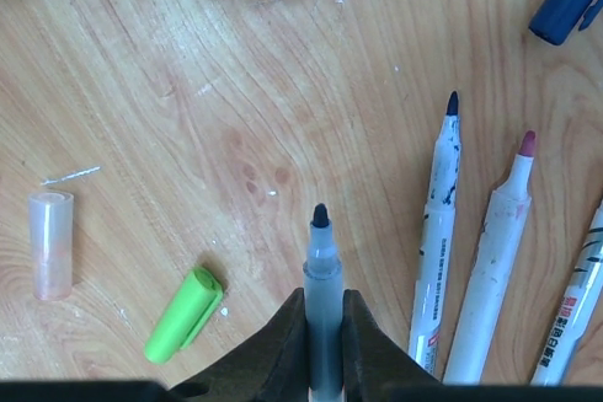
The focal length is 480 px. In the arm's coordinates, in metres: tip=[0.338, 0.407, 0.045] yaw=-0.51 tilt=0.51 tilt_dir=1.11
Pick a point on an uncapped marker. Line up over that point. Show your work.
Uncapped marker: at (323, 269)
Where the gripper would land: (327, 302)
Gap right in the image: about 0.002 m
Gap up in the image: about 0.027 m
Image right, in the arm's axes = (cos(yaw), sin(yaw)) = (cos(-0.51), sin(-0.51)) = (0.873, -0.488)
Image up, in the arm's axes = (-sin(yaw), cos(yaw)) = (0.488, 0.873)
Move = gap right * image right + gap up * image up = 0.002 * (0.873, -0.488) + 0.027 * (0.488, 0.873) = (0.015, 0.023) m
New position = tip + move = (0.338, 0.407) + (0.015, 0.023) = (0.353, 0.430) m
Length of the move = sqrt(0.015^2 + 0.023^2) = 0.027 m
Lined up already (within 0.02 m)? 0.027 >= 0.02, so no
